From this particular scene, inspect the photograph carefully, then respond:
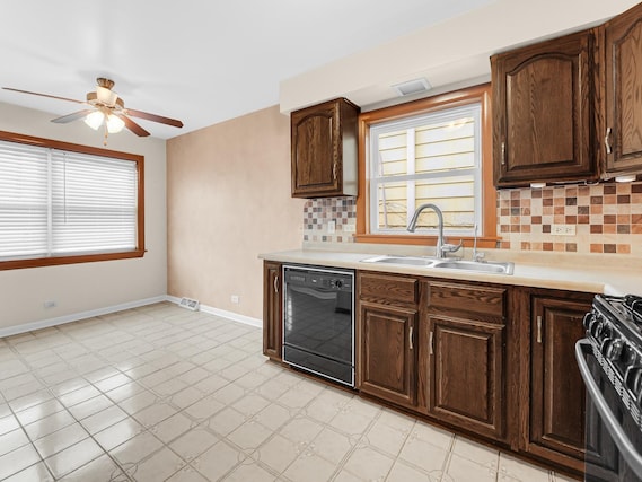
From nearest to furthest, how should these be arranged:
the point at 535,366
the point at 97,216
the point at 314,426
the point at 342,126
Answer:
the point at 535,366
the point at 314,426
the point at 342,126
the point at 97,216

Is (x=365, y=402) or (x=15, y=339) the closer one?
(x=365, y=402)

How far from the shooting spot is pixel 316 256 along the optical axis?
2571 mm

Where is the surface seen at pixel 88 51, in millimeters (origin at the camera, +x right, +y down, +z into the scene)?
(-1822, -1482, 2426)

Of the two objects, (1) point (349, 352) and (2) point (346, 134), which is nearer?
(1) point (349, 352)

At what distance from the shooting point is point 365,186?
9.71ft

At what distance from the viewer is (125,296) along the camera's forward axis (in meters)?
4.38

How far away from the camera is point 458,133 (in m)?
2.57

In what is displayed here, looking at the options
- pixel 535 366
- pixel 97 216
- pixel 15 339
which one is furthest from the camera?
pixel 97 216

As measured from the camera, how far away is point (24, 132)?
3.46 m

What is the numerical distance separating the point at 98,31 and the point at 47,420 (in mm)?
2625

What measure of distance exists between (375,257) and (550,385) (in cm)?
134

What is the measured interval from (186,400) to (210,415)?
11.5 inches

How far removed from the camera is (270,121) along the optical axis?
360 cm

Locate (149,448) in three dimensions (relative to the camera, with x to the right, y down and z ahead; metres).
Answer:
(-0.95, 1.14, 1.73)

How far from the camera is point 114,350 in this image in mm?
3021

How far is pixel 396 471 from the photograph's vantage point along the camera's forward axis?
64.3 inches

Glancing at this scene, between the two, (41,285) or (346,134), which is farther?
(41,285)

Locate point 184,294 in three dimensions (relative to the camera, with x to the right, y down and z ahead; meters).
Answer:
(-2.03, 0.78, 4.65)

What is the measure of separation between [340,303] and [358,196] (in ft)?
3.63

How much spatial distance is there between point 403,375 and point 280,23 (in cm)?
245

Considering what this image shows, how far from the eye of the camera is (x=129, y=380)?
2.45 m

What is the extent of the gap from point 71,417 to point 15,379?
942mm
